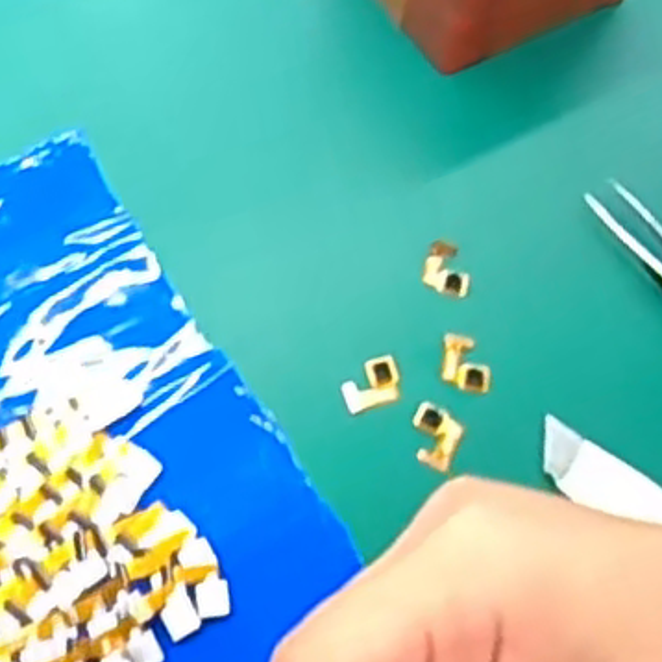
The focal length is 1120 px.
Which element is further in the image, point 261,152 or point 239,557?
point 261,152

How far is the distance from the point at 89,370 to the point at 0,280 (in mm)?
47

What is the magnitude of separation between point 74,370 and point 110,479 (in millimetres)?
37

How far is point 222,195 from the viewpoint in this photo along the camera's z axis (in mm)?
388

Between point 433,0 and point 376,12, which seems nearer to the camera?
point 433,0

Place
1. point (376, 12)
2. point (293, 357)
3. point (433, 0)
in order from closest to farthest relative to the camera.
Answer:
1. point (293, 357)
2. point (433, 0)
3. point (376, 12)

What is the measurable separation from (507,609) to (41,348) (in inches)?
7.56

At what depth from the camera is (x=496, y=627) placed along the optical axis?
7.95 inches

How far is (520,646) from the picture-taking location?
202mm

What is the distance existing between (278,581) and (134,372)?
0.077 m

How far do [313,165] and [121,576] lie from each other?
0.160m

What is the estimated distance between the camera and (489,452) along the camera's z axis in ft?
1.107

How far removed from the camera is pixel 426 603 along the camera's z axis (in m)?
0.203

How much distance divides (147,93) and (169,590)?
0.189 m

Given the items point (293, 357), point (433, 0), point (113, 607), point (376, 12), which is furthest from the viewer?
point (376, 12)

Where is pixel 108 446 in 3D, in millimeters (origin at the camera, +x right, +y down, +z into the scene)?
(-66, 34, 330)

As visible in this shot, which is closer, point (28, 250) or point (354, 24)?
point (28, 250)

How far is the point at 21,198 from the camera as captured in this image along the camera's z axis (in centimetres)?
37.2

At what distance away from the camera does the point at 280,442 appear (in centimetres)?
33.6

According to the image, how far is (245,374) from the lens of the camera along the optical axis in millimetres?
348

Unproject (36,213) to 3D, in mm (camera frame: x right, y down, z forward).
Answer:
(-99, -39, 369)

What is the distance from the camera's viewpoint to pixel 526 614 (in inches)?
7.87

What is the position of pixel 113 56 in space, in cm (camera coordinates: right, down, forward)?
(-8.3, -10.5, 41.8)
